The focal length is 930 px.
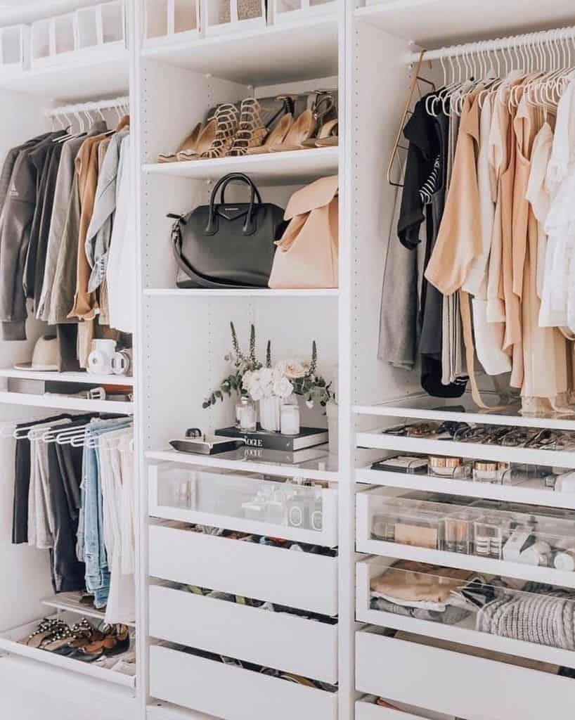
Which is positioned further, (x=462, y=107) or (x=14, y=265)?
(x=14, y=265)

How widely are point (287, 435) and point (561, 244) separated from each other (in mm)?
1029

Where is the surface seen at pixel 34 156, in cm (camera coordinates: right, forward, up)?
(-88, 322, 71)

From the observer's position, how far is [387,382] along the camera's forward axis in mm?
2588

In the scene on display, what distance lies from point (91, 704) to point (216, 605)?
0.69m

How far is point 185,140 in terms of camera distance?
2967 millimetres

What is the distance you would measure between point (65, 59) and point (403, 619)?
2047mm

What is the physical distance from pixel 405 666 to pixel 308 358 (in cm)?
110

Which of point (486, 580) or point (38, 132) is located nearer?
point (486, 580)

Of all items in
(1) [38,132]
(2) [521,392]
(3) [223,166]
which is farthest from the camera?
(1) [38,132]

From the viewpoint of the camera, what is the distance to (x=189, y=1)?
2826 millimetres

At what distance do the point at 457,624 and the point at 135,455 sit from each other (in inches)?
44.3

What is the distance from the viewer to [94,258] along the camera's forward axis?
302 centimetres

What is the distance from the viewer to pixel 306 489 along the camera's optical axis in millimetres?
2568

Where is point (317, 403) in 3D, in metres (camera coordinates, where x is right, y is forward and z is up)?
(0.10, 3.08, -0.14)

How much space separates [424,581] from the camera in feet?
7.98

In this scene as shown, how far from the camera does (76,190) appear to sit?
3094 mm

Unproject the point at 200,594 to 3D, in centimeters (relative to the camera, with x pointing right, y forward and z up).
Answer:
(-26, 280, -71)

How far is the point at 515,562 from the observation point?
223 centimetres

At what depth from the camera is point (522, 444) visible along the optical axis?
7.47 ft

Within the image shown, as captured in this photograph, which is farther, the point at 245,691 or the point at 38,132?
the point at 38,132

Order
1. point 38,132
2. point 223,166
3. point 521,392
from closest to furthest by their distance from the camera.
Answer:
point 521,392 → point 223,166 → point 38,132

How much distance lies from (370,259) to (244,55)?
0.78 m
